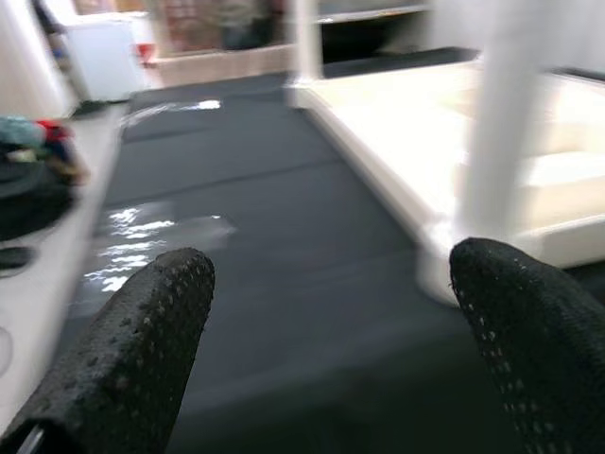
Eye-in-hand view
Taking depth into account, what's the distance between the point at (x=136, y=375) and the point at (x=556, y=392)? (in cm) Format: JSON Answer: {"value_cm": 6.8}
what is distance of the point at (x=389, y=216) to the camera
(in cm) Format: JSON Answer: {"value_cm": 35.1}
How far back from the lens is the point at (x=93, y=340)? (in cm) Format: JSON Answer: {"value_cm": 6.1}
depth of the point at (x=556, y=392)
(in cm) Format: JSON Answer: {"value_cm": 6.4}
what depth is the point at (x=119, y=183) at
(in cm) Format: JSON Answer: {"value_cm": 46.0}
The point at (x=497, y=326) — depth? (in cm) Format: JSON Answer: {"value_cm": 8.0}
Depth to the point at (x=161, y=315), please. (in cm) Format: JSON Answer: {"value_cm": 6.9}
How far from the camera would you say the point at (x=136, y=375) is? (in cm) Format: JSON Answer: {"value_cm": 6.1}
